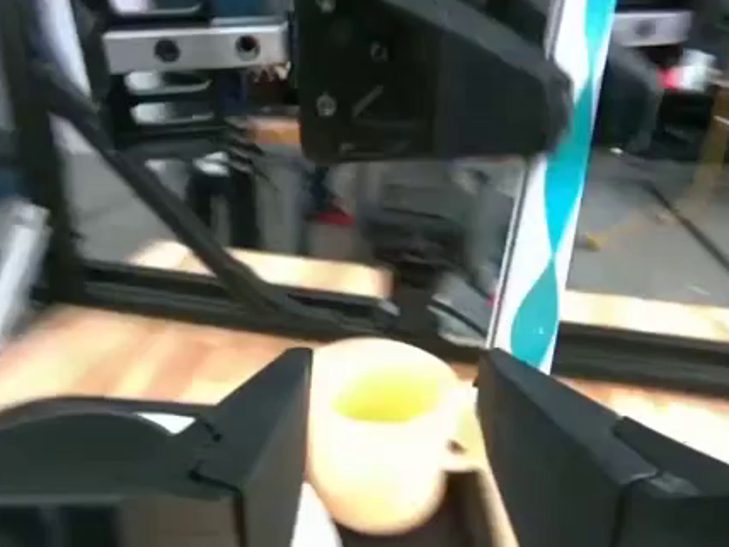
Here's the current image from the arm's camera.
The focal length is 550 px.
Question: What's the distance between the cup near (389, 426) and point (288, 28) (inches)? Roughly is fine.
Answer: 8

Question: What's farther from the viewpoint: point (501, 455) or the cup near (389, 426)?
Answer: cup near (389, 426)

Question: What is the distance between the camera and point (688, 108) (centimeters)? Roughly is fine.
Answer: 387

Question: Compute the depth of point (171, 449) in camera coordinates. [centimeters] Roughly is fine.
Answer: 7

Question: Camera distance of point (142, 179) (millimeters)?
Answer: 501

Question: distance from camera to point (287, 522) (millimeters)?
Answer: 85

